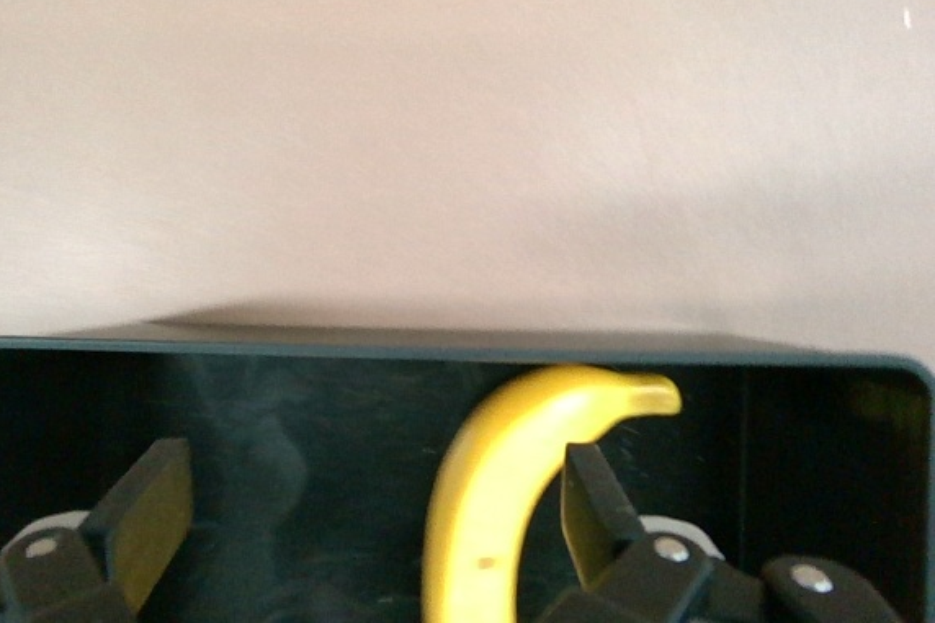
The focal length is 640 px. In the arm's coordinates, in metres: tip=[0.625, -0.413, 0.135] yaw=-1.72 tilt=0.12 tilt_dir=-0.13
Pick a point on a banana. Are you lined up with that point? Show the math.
Banana: at (504, 455)
Spot straight below the gripper: (397, 378)
Error right in the image ≈ 0.044 m
Error up in the image ≈ -0.026 m
Image right, in the arm's axes = (cos(yaw), sin(yaw)) = (cos(-1.72), sin(-1.72)) = (-0.149, -0.989)
Image up, in the arm's axes = (-sin(yaw), cos(yaw)) = (0.989, -0.149)
Move = error right × image right + error up × image up = 0.044 × (-0.149, -0.989) + (-0.026) × (0.989, -0.149) = (-0.032, -0.040) m
New position = tip + move = (0.625, -0.413) + (-0.032, -0.040) = (0.593, -0.453) m
Length of the move = √((-0.032)² + (-0.040)²) = 0.051 m
Lined up (within 0.02 m)? 0.051 ≥ 0.02, so no
